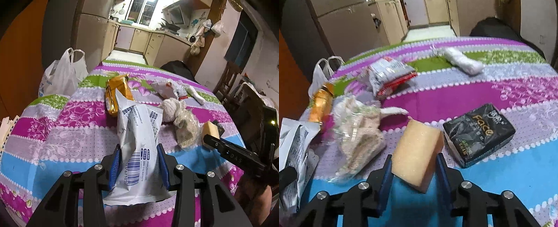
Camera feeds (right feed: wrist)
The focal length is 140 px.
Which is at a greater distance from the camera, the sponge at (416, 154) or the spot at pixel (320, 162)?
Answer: The spot at pixel (320, 162)
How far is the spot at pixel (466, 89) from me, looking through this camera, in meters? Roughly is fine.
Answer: Approx. 0.19m
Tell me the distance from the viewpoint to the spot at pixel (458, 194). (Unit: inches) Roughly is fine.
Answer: Approx. 3in
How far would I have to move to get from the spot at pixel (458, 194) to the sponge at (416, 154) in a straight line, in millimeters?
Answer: Approx. 46mm
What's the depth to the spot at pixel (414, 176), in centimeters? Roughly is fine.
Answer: Approx. 10cm
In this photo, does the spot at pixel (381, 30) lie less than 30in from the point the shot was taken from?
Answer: No
